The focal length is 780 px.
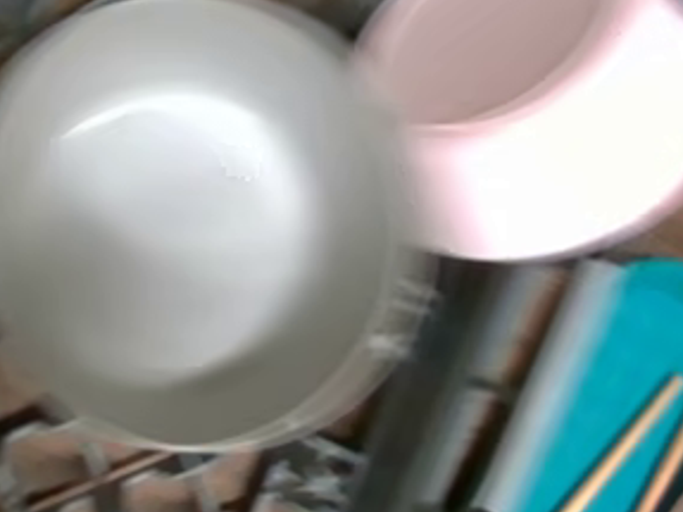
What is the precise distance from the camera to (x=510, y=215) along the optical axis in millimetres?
250

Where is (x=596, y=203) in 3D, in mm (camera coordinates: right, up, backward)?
(74, 16, -247)

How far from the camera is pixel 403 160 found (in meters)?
0.248

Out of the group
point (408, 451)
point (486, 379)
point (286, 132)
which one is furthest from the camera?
point (408, 451)

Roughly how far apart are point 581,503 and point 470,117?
0.235 m

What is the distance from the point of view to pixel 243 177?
0.256 metres

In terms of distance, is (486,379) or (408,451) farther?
(408,451)

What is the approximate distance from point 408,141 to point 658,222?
0.204 m

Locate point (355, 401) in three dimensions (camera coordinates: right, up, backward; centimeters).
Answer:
(0.5, -6.5, -35.0)

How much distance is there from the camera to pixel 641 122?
24.0cm

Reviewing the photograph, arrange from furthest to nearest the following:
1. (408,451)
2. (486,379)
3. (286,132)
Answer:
1. (408,451)
2. (486,379)
3. (286,132)

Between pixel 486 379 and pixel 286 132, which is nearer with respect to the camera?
pixel 286 132

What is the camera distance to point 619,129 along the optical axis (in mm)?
239

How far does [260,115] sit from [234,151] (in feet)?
0.048

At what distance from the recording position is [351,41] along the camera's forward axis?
33.9 cm

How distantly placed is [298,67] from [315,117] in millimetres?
17

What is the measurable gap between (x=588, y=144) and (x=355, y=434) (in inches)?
6.68

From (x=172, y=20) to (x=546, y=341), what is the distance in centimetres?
16.2

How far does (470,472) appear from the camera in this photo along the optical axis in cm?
31.3

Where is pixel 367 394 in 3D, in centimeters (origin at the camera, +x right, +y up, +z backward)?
(1.0, -6.2, -35.1)

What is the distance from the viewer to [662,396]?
1.340 feet

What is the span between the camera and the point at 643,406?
40.7 centimetres
